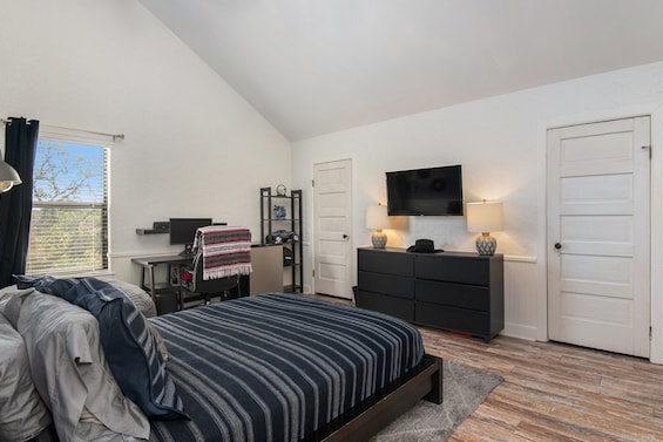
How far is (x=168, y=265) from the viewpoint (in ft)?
14.5

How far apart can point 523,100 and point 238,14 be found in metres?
3.11

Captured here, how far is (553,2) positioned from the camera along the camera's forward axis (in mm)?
2742

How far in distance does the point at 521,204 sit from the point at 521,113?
917mm

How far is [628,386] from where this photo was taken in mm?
2591

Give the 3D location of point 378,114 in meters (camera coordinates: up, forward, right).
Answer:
(1.38, 4.71, 0.61)

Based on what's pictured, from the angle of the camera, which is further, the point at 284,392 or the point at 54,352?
the point at 284,392

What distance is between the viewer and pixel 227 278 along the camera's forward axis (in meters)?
3.95

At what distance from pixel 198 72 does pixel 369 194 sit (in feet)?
9.01

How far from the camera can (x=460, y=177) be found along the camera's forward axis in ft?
12.7

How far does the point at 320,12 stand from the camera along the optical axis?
358 cm

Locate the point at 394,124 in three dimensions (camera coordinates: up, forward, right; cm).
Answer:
(124, 469, 82)

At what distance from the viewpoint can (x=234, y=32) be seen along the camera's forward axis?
4.22 metres

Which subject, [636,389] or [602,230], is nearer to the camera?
[636,389]

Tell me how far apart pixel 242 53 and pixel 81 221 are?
8.59ft

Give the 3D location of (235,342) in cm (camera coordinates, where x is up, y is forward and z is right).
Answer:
(-63, 194, -50)

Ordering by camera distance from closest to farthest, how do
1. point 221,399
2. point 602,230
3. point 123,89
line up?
point 221,399 → point 602,230 → point 123,89

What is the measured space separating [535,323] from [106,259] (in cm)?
453

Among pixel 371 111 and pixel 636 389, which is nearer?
pixel 636 389

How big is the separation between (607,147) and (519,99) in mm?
918

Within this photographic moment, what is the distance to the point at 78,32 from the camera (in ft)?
12.6

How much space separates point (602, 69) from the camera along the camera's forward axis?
10.3 feet

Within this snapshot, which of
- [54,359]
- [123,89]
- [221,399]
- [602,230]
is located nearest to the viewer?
[54,359]
